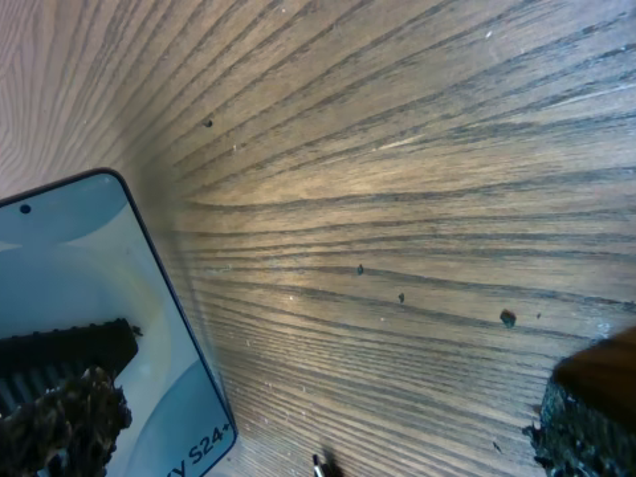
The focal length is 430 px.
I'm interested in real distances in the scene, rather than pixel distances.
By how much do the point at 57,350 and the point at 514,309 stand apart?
159 mm

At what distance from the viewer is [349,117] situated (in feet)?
0.36

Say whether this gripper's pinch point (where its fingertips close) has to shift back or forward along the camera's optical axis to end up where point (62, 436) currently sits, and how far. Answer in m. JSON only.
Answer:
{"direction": "back", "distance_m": 0.019}

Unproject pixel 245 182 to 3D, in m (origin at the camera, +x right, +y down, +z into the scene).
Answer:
(-0.025, -0.020, 0.153)

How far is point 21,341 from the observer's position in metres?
0.16

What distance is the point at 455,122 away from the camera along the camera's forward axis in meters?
0.09

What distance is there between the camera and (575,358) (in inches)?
3.51

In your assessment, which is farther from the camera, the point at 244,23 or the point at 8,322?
the point at 8,322

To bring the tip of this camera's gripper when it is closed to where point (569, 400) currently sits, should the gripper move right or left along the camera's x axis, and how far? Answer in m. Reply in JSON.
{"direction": "right", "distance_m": 0.046}

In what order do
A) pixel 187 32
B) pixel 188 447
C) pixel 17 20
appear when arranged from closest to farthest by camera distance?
1. pixel 187 32
2. pixel 188 447
3. pixel 17 20

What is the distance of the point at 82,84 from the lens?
22.4cm

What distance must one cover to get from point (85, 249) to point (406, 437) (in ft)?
0.46

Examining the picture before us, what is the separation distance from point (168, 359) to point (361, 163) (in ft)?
0.47

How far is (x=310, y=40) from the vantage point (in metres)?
0.11

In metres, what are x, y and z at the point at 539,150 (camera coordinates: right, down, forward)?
(0.043, -0.017, 0.081)

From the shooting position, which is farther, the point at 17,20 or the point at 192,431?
the point at 17,20

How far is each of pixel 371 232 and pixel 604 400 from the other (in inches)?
2.56

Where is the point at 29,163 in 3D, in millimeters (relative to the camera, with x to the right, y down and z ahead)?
(-234, -61, 357)

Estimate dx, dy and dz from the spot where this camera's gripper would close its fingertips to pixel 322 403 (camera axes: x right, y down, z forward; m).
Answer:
(-0.002, 0.029, 0.071)

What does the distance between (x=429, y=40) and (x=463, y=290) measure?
58 mm

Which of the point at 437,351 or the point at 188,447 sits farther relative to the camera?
the point at 188,447

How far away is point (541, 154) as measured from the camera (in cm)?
8.1

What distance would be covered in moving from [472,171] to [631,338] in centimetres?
4.5

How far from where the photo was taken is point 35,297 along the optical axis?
0.540ft

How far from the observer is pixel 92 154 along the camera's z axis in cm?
24.9

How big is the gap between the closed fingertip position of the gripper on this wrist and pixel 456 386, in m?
0.04

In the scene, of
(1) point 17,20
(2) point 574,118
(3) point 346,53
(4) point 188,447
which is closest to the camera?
(2) point 574,118
